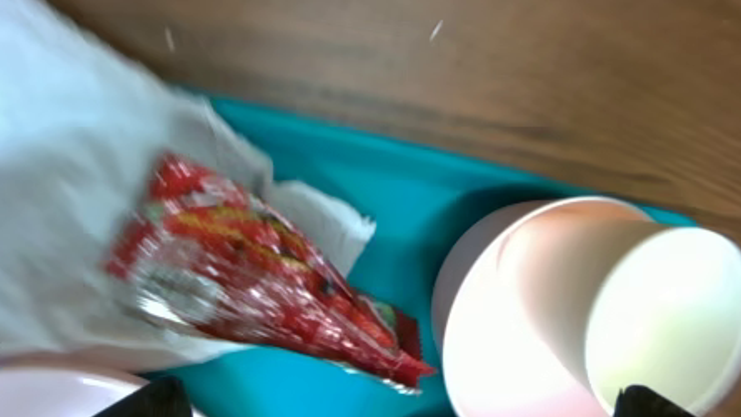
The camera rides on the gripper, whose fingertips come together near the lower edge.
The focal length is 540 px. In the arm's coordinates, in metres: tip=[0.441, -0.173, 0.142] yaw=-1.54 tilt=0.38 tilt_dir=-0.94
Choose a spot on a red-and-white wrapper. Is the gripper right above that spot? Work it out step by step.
Red-and-white wrapper: pixel (262, 271)
Spot straight below the gripper: (301, 229)
Error right in the picture ≈ -0.016 m
Error up in the picture ≈ -0.014 m
Picture right, in the arm's axes = (cos(yaw), sin(yaw)) = (cos(-1.54), sin(-1.54)) = (0.031, -1.000)
Picture up, in the arm's axes = (-sin(yaw), cos(yaw)) = (1.000, 0.031)
Move = error right * picture right + error up * picture up = -0.016 * (0.031, -1.000) + (-0.014) * (1.000, 0.031) = (-0.014, 0.016) m
Target = tip + move = (0.441, -0.173) + (-0.014, 0.016) = (0.427, -0.157) m
Length of the move = sqrt((-0.014)^2 + 0.016^2) = 0.021 m
Lined up (within 0.02 m)? 0.021 >= 0.02, so no
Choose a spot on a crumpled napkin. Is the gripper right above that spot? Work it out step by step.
Crumpled napkin: pixel (20, 180)
Spot straight below the gripper: (301, 229)
Error right in the picture ≈ -0.096 m
Error up in the picture ≈ 0.021 m
Picture right, in the arm's axes = (cos(yaw), sin(yaw)) = (cos(-1.54), sin(-1.54)) = (0.031, -1.000)
Picture up, in the arm's axes = (-sin(yaw), cos(yaw)) = (1.000, 0.031)
Move = error right * picture right + error up * picture up = -0.096 * (0.031, -1.000) + 0.021 * (1.000, 0.031) = (0.018, 0.097) m
Target = tip + move = (0.441, -0.173) + (0.018, 0.097) = (0.459, -0.076) m
Length of the move = sqrt(0.018^2 + 0.097^2) = 0.099 m
Lined up (within 0.02 m)? 0.099 >= 0.02, so no
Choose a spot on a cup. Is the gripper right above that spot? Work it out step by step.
Cup: pixel (673, 322)
Spot straight below the gripper: (301, 229)
Error right in the picture ≈ 0.122 m
Error up in the picture ≈ -0.028 m
Picture right, in the arm's axes = (cos(yaw), sin(yaw)) = (cos(-1.54), sin(-1.54)) = (0.031, -1.000)
Picture up, in the arm's axes = (-sin(yaw), cos(yaw)) = (1.000, 0.031)
Move = error right * picture right + error up * picture up = 0.122 * (0.031, -1.000) + (-0.028) * (1.000, 0.031) = (-0.024, -0.123) m
Target = tip + move = (0.441, -0.173) + (-0.024, -0.123) = (0.417, -0.296) m
Length of the move = sqrt((-0.024)^2 + (-0.123)^2) = 0.125 m
Lined up (within 0.02 m)? 0.125 >= 0.02, so no
